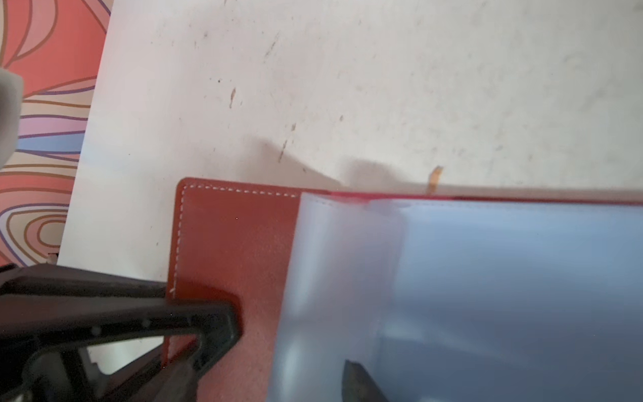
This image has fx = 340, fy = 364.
### Could you estimate how far the surface at (259, 328) is from the camera?
12.4 cm

### Which sits in front relative to the camera, the surface at (546, 34) or the surface at (386, 61)?
the surface at (546, 34)

### Judging from the image, how far is the surface at (546, 34) from the surface at (560, 285)?
5.8 cm

### I'm wondering how far the surface at (390, 297) is from the surface at (341, 130).
6.0 cm

